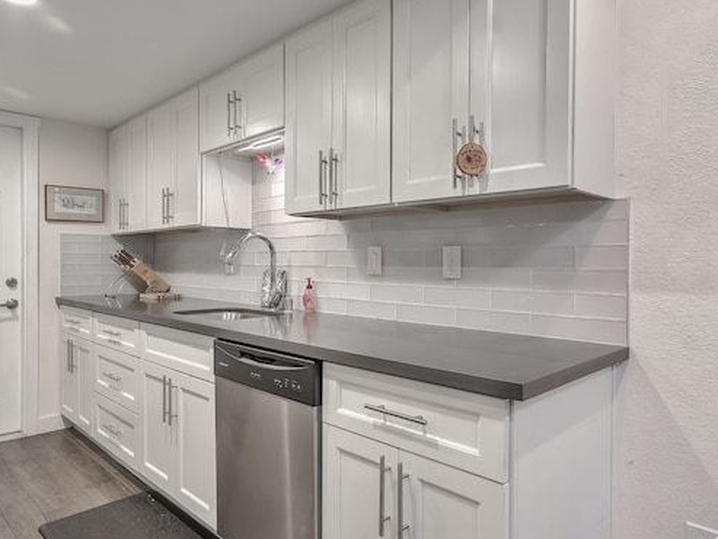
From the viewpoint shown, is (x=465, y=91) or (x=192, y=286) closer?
(x=465, y=91)

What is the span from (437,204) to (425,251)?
0.88 feet

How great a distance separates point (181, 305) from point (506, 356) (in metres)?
2.16

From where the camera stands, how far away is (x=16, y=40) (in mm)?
2197

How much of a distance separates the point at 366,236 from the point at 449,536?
1294 millimetres

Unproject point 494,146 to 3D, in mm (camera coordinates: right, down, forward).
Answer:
(390, -355, 1463)

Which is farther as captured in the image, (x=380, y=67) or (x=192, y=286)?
(x=192, y=286)

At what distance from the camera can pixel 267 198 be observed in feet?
9.15

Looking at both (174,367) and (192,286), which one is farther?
(192,286)

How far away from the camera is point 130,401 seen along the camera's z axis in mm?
2554

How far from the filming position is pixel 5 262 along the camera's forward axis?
3321mm

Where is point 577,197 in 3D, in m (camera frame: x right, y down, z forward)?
(0.66, -0.22, 1.54)

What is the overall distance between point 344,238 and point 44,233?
233cm

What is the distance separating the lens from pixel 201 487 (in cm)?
204

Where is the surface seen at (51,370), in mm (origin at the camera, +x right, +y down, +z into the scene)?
(-2102, 691, 3483)

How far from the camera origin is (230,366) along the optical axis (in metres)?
1.85

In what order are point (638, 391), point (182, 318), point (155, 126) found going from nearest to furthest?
point (638, 391) → point (182, 318) → point (155, 126)

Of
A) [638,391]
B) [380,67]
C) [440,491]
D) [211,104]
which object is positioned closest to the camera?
[440,491]

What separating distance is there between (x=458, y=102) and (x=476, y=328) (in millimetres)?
789

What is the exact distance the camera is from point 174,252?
362 centimetres

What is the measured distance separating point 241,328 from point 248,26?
1.25m

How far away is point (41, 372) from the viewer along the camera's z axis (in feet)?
11.3

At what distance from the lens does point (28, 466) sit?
2879mm
